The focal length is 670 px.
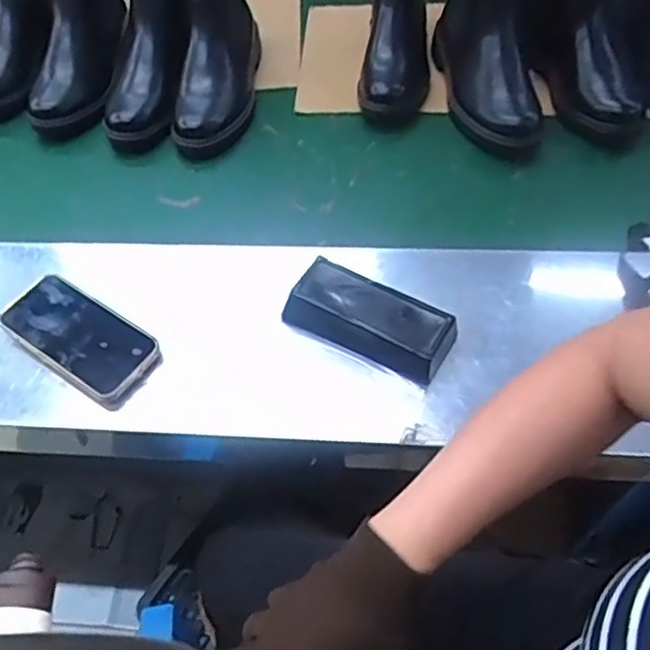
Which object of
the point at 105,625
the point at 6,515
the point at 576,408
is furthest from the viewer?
the point at 6,515

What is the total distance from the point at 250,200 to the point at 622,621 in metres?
0.602

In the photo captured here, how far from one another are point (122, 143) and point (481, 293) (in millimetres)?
483

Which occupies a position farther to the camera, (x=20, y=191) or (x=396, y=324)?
(x=20, y=191)

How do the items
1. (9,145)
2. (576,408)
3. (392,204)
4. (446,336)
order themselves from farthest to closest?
(9,145) > (392,204) > (446,336) > (576,408)

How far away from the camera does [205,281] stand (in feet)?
2.352

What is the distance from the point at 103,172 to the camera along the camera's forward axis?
85.1 cm

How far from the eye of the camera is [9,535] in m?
1.303

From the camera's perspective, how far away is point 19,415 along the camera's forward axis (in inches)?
24.15

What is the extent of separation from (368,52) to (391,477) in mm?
511

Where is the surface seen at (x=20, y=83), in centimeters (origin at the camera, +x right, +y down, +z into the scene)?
(-39.7, -31.5, 85.9)

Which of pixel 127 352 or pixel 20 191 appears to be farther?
pixel 20 191

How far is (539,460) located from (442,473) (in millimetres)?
61

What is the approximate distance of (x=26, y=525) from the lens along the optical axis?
4.344 feet

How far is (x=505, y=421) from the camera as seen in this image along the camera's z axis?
44.1 centimetres

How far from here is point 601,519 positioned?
1.244 metres

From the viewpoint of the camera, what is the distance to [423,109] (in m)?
0.878

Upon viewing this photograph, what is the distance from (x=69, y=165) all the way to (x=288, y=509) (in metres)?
0.651

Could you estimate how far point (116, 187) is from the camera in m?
0.840

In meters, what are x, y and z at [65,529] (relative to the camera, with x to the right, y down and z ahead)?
(-0.528, 0.415, 1.312)

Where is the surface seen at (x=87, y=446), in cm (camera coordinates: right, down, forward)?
(-23.0, 11.7, 62.9)

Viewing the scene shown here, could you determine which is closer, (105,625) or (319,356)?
(319,356)

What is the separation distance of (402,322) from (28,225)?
0.534 m
